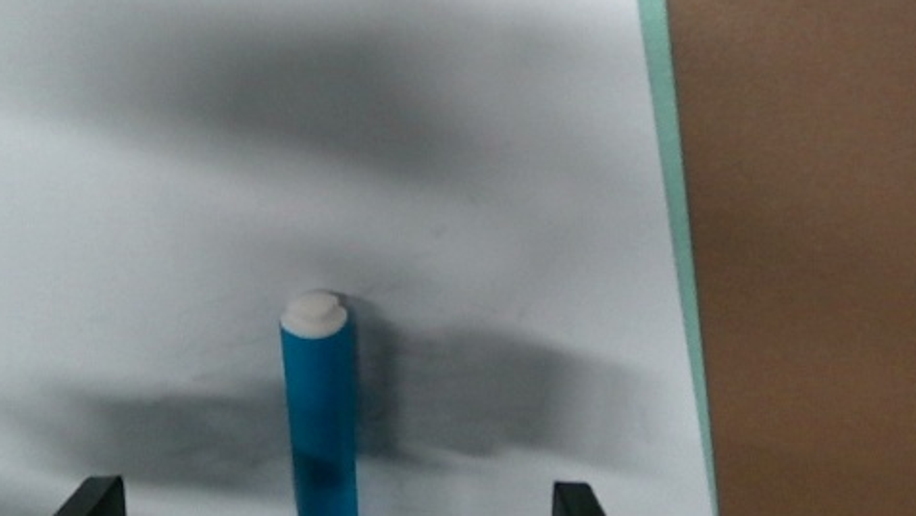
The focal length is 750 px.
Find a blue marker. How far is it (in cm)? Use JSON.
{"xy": [316, 328], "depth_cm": 17.0}
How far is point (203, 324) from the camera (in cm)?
18.0
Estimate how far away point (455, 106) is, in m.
0.165
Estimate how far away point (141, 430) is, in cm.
18.9
